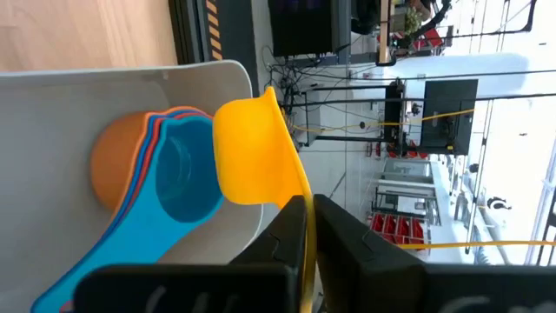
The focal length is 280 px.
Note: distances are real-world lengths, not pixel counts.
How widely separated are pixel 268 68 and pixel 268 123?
83.30 inches

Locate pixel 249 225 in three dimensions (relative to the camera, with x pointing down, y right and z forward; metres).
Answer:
(0.055, -0.024, 0.228)

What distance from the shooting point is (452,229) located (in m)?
4.893

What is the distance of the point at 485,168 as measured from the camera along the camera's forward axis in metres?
4.101

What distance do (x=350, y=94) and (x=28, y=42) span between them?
2923 mm

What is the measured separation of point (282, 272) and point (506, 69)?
382.0 centimetres

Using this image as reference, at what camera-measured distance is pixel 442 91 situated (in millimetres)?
2182

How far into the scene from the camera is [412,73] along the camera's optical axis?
3.129 m

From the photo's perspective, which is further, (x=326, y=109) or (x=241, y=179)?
(x=326, y=109)

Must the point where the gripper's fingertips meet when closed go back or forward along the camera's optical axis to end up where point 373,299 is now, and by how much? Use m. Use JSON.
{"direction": "back", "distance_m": 0.058}

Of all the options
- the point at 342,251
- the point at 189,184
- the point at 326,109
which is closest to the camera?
the point at 342,251

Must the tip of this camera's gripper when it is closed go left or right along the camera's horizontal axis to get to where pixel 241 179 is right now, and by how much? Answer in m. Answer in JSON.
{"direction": "left", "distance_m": 0.030}

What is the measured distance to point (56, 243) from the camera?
16.2 centimetres

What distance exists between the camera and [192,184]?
192mm

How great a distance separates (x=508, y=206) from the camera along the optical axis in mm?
3899

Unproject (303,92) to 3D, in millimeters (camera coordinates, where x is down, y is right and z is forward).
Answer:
(-600, 221, 2596)

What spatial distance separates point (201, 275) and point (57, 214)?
0.581 feet

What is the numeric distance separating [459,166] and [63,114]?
551.9cm

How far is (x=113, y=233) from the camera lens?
5.40 inches

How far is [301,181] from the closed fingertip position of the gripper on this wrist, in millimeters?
10

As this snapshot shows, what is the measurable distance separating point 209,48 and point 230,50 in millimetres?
1518

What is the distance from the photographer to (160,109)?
227 mm

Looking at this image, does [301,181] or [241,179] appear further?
[241,179]

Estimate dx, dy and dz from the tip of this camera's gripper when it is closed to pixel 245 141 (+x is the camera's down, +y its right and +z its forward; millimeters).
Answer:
(-27, -28, 33)

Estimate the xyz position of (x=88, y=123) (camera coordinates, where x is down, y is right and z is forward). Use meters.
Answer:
(-0.021, -0.122, 0.178)

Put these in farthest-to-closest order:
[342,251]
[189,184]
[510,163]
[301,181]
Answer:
[510,163] > [189,184] > [301,181] > [342,251]

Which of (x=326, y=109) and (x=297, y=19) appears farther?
(x=326, y=109)
